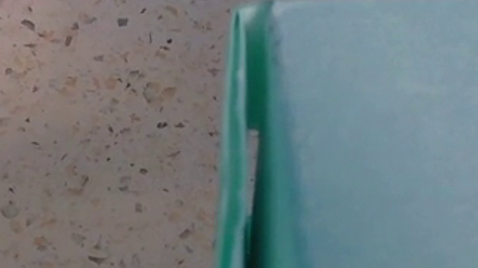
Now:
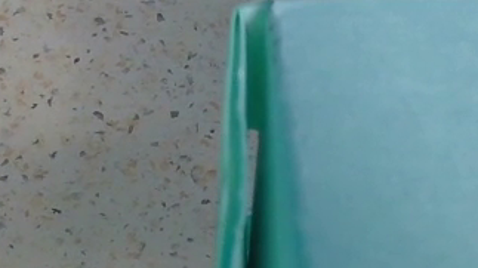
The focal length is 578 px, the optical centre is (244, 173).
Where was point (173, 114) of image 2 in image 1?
[121, 22]
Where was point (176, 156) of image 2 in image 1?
[125, 71]
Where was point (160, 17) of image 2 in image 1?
out of view
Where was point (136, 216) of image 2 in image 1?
[77, 145]
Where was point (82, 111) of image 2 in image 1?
[7, 20]
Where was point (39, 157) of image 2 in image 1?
out of view
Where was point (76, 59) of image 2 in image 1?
out of view
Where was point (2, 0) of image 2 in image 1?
out of view
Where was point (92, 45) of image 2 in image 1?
out of view
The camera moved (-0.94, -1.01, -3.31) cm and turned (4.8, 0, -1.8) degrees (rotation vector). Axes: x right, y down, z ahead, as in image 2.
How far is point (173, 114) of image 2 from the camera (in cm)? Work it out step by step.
In image 1: (121, 22)
Lens distortion: small
Corrected for the turn = (121, 22) rotated by (-4.8, 0, 1.8) degrees = (127, 69)
Shift in x = 127 - 173 = -46 px
Pixels from centre = 127 - 244 = -117 px
Depth = (focal length × move right - pixels from centre × move ahead) / shift = (578 × (-0.94) - (-117) × (-3.31)) / (-46) = (-543.32 - 387.27) / (-46) = -930.59 / (-46) = 20.2 cm
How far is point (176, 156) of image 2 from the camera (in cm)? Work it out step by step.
In image 1: (125, 71)
Lens distortion: small
Corrected for the turn = (125, 71) rotated by (-4.8, 0, 1.8) degrees = (129, 117)
Shift in x = 129 - 176 = -47 px
Pixels from centre = 129 - 244 = -115 px
Depth = (focal length × move right - pixels from centre × move ahead) / shift = (578 × (-0.94) - (-115) × (-3.31)) / (-47) = (-543.32 - 380.65) / (-47) = -923.97 / (-47) = 19.7 cm
